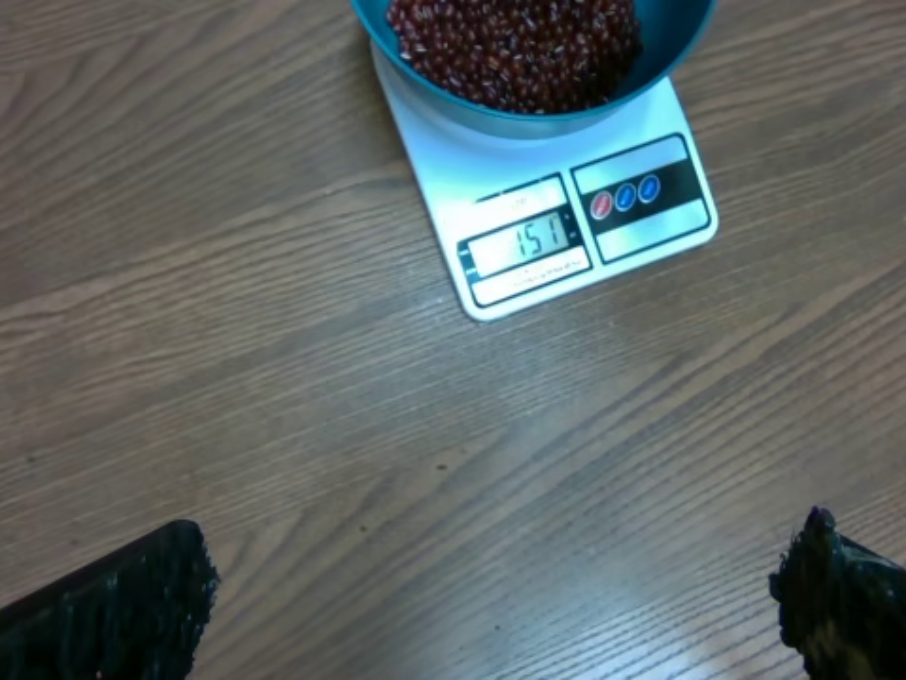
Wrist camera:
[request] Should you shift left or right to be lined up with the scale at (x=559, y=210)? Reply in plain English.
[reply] Relative to the gripper, the scale at (x=559, y=210) is on the right.
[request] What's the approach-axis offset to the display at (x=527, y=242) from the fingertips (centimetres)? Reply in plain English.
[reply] The axial distance from the jaws to the display at (x=527, y=242) is 25 centimeters.
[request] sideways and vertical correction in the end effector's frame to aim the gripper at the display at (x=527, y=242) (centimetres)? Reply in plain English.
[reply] The sideways and vertical offset from the gripper's axis to the display at (x=527, y=242) is 1 centimeter to the right and 3 centimeters down.
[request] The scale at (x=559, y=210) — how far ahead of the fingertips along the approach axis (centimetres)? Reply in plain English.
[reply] The along-axis distance from the fingertips to the scale at (x=559, y=210) works out to 26 centimeters.
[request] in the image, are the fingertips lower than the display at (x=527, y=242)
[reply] Yes.
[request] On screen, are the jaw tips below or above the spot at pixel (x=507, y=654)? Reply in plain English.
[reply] In the picture, the jaw tips are above the spot at pixel (x=507, y=654).
